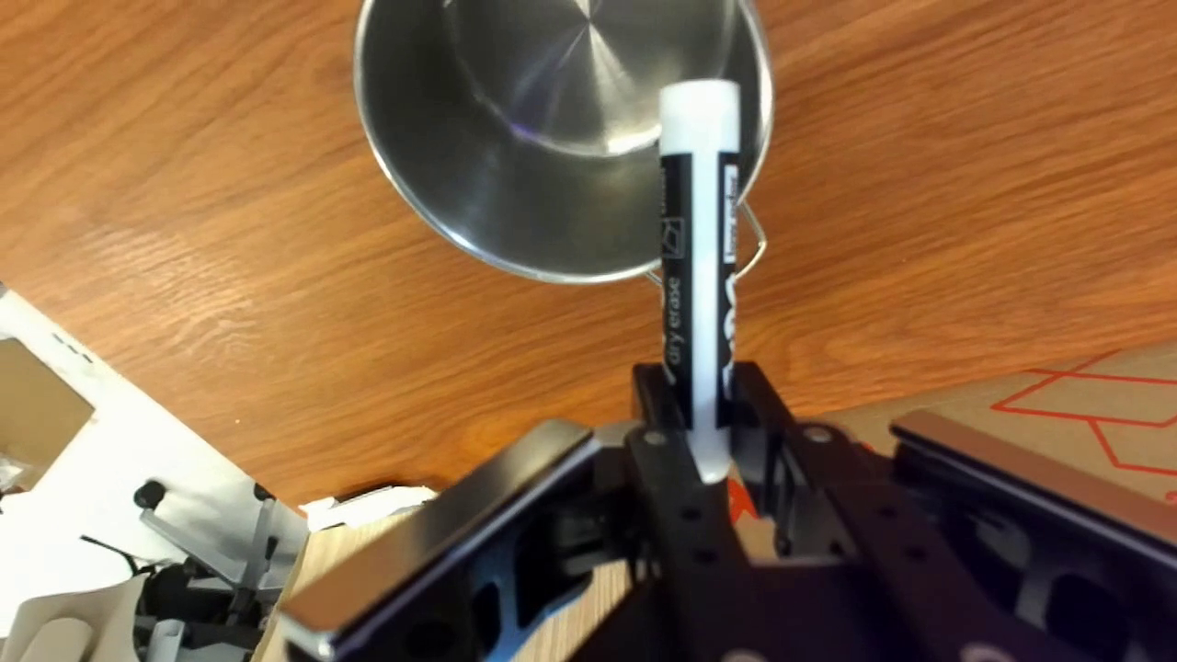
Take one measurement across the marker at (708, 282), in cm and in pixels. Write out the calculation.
Physical span ≈ 1.6 cm
Endpoints: (664, 282), (734, 282)
Span in the image = 734 - 664 = 70 px
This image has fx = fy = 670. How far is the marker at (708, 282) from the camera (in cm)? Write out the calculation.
Distance = focal length * physical span / span in the image = 670 * 1.6 / 70 = 15.3 cm
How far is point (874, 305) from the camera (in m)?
0.266
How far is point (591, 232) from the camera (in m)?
0.203
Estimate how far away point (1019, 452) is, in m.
0.116
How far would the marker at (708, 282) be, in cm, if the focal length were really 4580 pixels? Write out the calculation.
Distance = focal length * physical span / span in the image = 4580 * 1.6 / 70 = 104.7 cm
